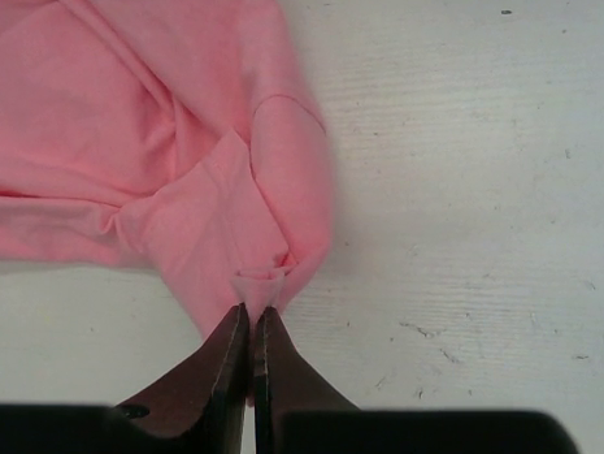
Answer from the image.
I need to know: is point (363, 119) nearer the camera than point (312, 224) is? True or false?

false

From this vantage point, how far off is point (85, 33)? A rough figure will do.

276 mm

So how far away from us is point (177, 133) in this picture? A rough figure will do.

276 mm

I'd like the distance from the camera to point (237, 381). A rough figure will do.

90 mm

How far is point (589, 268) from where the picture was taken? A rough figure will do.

255 mm

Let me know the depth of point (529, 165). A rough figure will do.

255 mm

